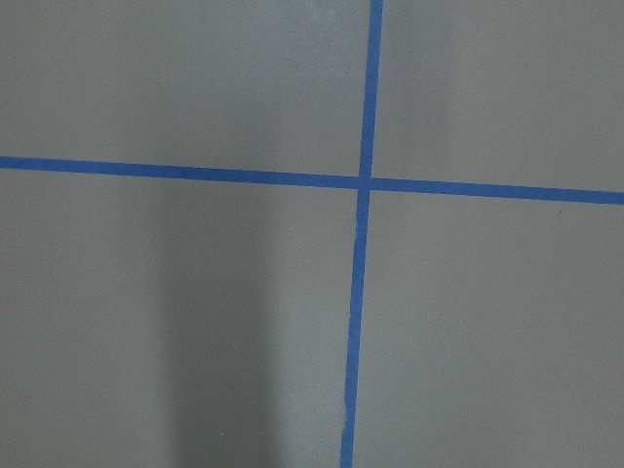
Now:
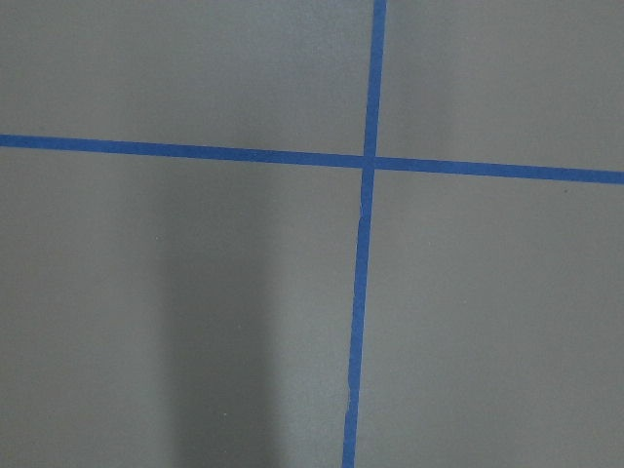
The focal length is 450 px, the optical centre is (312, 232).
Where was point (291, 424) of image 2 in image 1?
[287, 443]
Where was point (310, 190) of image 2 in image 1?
[306, 211]
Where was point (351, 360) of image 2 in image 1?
[347, 379]
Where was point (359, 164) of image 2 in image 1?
[354, 185]
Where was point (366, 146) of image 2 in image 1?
[361, 167]
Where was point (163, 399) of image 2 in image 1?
[160, 418]
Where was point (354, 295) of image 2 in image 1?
[350, 315]
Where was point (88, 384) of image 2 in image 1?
[86, 404]
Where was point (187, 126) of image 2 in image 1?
[184, 148]
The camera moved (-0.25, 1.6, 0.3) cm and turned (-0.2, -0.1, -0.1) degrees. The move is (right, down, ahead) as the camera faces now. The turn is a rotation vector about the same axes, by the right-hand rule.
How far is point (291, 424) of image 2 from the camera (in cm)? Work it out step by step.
Same point in image 1: (287, 443)
Lens distortion: small
Corrected for the turn = (287, 443) rotated by (0.2, 0.1, 0.1) degrees = (287, 441)
Disparity in y = 441 − 424 = 17 px
Pixels from centre = 441 − 232 = 209 px
Depth = (focal length × move down − pixels from centre × move ahead) / disparity = (450 × 1.6 − 209 × 0.3) / 17 = (720 − 62.7) / 17 = 657.3 / 17 = 38.7 cm
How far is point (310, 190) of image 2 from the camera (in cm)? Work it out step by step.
Same point in image 1: (306, 211)
Lens distortion: small
Corrected for the turn = (306, 211) rotated by (0.2, 0.1, 0.1) degrees = (307, 209)
Disparity in y = 209 − 190 = 19 px
Pixels from centre = 209 − 232 = -23 px
Depth = (focal length × move down − pixels from centre × move ahead) / disparity = (450 × 1.6 − (-23) × 0.3) / 19 = (720 − (-6.9)) / 19 = 726.9 / 19 = 38.3 cm
